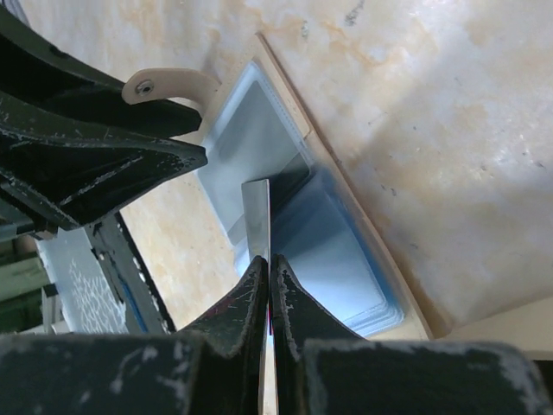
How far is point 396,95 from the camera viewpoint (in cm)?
13.3

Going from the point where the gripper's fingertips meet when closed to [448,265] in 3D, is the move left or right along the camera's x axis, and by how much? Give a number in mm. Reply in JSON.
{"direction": "right", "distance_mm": 64}

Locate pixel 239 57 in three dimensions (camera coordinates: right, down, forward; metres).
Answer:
(-0.019, -0.077, 0.193)

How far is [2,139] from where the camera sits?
15.8cm

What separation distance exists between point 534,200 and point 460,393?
0.100m

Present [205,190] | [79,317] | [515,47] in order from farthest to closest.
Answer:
[79,317], [205,190], [515,47]

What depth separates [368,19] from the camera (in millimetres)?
134

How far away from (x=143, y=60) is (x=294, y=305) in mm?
250

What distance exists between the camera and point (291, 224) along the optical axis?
190 mm

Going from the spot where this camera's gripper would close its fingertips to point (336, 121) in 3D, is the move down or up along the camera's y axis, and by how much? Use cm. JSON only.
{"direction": "up", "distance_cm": 5.7}

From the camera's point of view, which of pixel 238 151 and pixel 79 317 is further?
pixel 79 317

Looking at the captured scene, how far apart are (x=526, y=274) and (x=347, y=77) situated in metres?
0.094

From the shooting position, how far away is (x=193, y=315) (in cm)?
31.5

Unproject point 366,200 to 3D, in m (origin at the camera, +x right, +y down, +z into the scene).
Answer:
(0.037, -0.003, 0.154)

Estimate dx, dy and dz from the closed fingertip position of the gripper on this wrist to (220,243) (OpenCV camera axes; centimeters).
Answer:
(-3.6, 0.3, 10.4)

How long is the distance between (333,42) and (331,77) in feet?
0.043

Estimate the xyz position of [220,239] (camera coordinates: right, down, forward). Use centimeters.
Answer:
(-3.7, 2.1, 25.2)

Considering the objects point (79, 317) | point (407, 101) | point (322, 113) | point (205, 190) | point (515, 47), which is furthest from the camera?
point (79, 317)

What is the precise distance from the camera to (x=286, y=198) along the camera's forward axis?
0.621 ft

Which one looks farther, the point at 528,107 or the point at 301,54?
the point at 301,54

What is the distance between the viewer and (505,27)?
0.341 ft

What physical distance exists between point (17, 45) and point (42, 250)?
0.795 m

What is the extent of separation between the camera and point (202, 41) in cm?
21.4

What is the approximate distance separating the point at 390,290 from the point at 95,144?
0.147 metres

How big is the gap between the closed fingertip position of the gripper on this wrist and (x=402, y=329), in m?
0.063

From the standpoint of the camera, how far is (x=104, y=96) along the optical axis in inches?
7.77

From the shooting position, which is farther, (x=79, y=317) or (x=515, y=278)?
(x=79, y=317)
